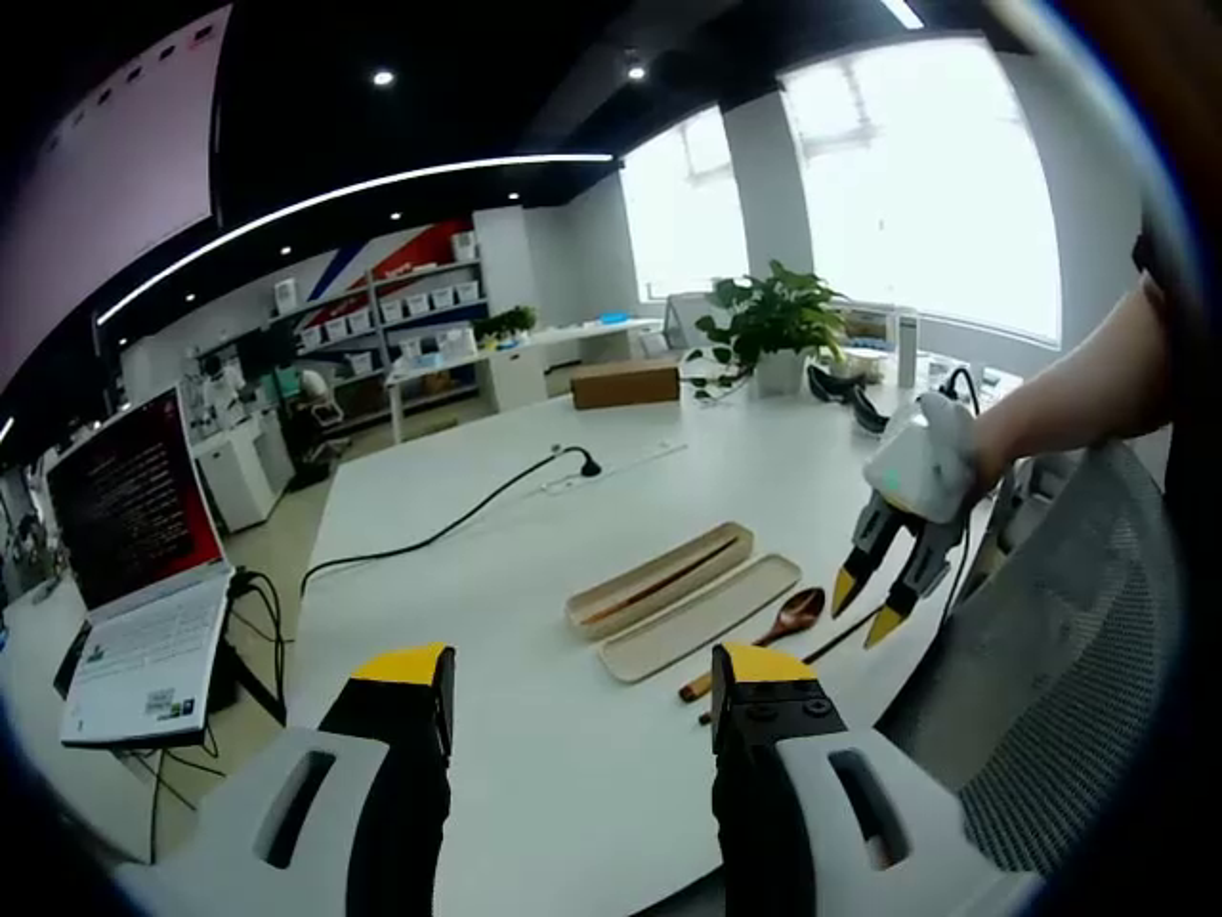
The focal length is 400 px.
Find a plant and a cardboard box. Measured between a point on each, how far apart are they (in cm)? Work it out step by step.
Plant: at (778, 314), depth ≈ 94.8 cm
Cardboard box: at (634, 381), depth ≈ 109.2 cm
Gap across the image ≈ 41.6 cm
Depth gap = 109.2 − 94.8 = 14.4 cm
Straight-line distance = √(gap across the image² + depth gap²) = √(41.6² + 14.4²) = 44.0 cm
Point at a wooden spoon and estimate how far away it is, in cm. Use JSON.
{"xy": [795, 616], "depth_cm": 34.6}
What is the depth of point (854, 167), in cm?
180.3
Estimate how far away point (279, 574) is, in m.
1.915
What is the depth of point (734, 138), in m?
2.494
